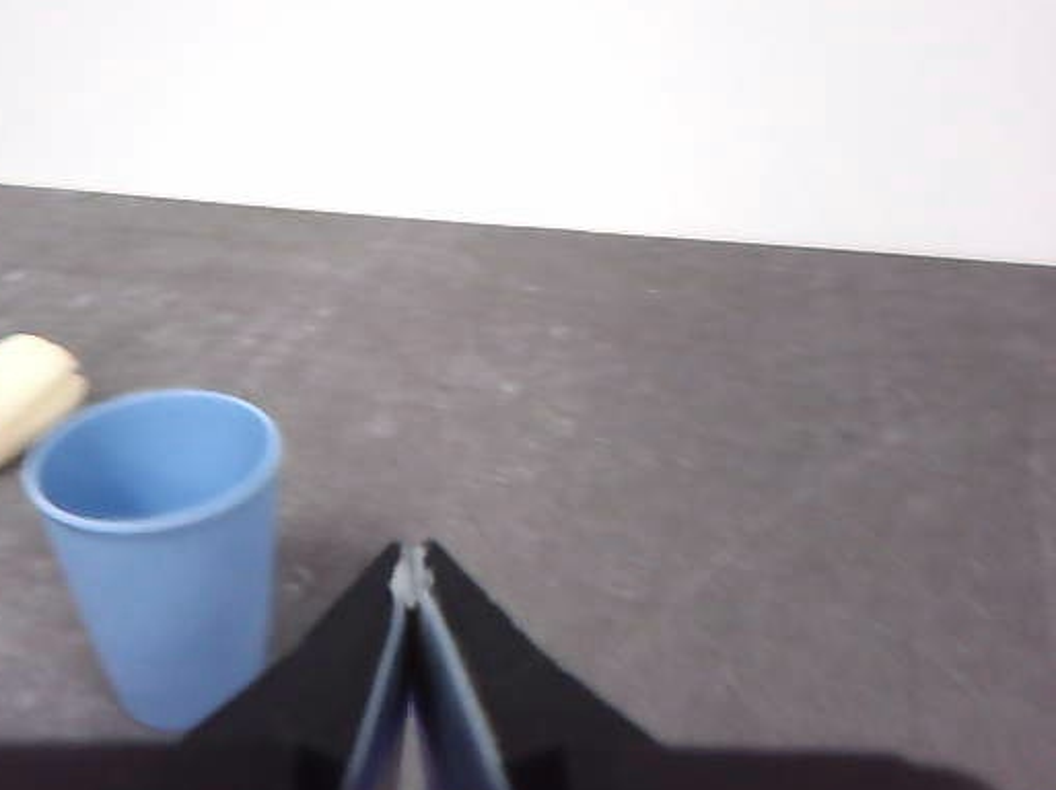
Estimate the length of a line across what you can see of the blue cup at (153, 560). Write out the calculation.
Real size ~ 7.0 cm
Edge pixels: (75, 595), (273, 508)
Size in the image = sqrt((273 - 75)**2 + (595 - 508)**2) = 216 px
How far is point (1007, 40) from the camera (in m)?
0.628
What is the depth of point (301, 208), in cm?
83.8
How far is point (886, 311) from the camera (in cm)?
62.2
